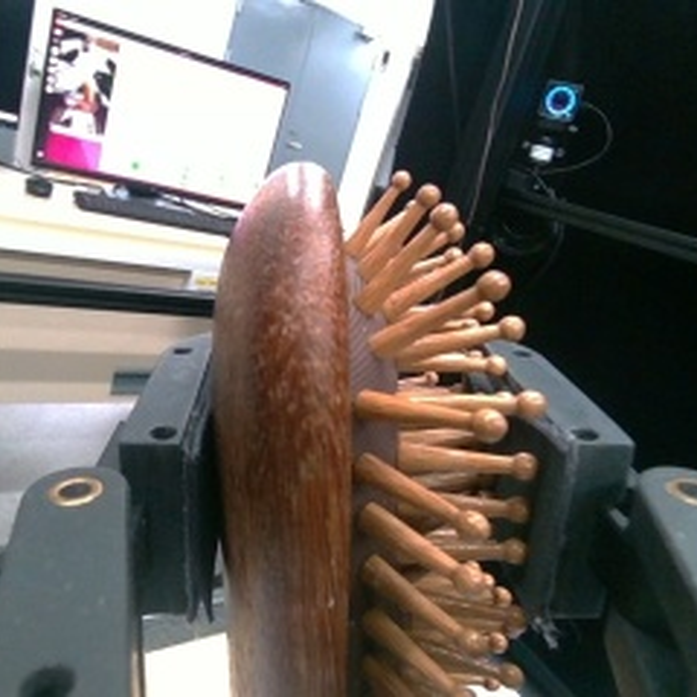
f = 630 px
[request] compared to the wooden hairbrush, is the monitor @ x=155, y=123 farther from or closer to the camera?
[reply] farther
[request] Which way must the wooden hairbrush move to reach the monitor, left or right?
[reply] left
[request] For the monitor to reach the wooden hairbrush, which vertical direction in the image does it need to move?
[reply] down
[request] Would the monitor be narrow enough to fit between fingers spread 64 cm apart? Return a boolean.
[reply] true
